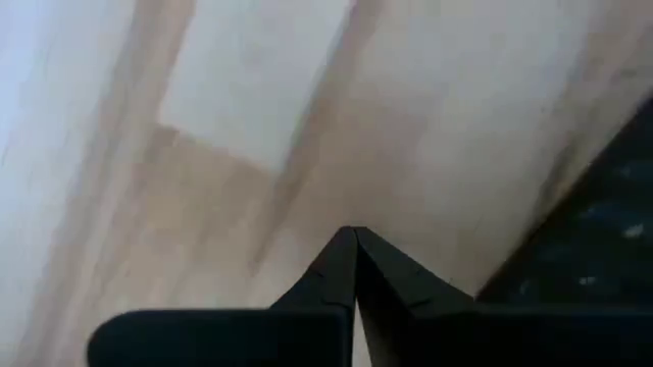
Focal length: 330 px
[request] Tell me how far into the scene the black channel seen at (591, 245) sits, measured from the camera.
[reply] 4 in
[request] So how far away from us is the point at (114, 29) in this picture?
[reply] 4 in
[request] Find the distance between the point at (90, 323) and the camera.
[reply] 5 in
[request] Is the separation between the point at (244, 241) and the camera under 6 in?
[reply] Yes
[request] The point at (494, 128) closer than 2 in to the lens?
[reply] No
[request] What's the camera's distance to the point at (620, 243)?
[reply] 4 in
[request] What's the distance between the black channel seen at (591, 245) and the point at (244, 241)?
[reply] 4 in
